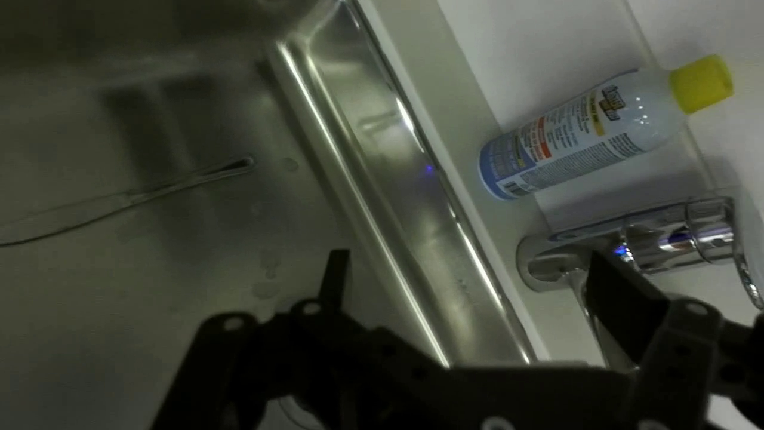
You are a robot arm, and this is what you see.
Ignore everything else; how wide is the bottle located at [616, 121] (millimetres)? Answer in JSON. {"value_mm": 62}
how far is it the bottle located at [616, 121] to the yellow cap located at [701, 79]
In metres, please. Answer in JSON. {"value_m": 0.057}
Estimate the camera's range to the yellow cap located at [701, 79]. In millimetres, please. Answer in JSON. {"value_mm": 304}
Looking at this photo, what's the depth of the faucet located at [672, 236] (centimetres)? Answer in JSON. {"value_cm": 33.0}
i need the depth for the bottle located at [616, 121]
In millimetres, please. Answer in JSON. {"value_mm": 330}
